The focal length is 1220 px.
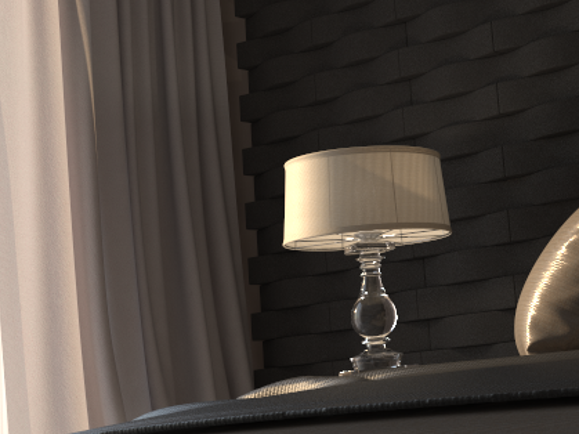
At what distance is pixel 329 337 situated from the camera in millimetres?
4279

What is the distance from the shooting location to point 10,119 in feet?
13.1

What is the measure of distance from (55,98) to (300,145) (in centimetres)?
83

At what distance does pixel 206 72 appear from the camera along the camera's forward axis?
4.64m

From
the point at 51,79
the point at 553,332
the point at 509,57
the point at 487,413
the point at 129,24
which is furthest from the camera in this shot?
the point at 129,24

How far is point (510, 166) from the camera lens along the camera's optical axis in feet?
12.1

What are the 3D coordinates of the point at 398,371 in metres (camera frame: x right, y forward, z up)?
(0.19, 2.17, -0.27)

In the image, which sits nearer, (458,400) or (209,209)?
(458,400)

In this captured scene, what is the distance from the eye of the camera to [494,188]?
12.3 ft

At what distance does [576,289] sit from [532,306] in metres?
0.09

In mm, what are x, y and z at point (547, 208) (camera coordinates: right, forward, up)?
(760, 3596, 22)

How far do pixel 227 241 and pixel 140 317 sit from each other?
49 centimetres

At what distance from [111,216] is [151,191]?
0.20 meters

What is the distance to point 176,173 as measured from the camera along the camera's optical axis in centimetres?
442

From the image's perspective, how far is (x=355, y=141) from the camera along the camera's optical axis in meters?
4.22

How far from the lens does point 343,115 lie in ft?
13.9

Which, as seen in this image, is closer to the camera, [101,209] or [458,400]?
[458,400]

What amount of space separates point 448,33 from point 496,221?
0.64 metres

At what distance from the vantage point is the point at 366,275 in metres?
3.42

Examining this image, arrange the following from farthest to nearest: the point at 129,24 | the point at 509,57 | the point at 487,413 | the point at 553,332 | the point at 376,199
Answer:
the point at 129,24, the point at 509,57, the point at 376,199, the point at 553,332, the point at 487,413

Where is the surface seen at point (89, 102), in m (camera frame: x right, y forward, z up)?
(-0.62, 4.14, 0.37)

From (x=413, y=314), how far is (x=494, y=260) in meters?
0.36

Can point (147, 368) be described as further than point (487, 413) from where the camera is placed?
Yes
